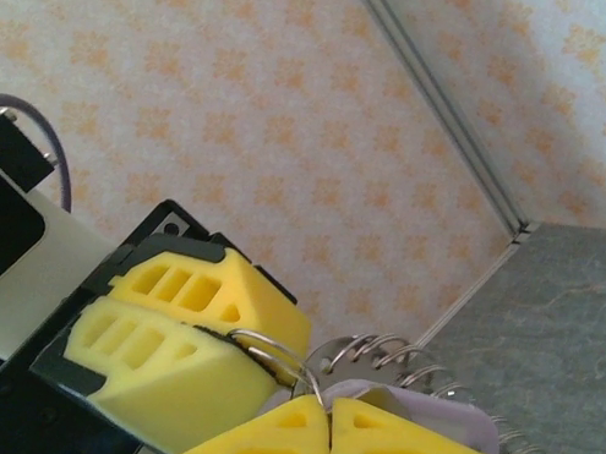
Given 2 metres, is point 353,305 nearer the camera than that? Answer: yes
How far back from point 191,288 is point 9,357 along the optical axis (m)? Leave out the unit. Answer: 0.028
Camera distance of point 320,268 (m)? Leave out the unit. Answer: 0.802
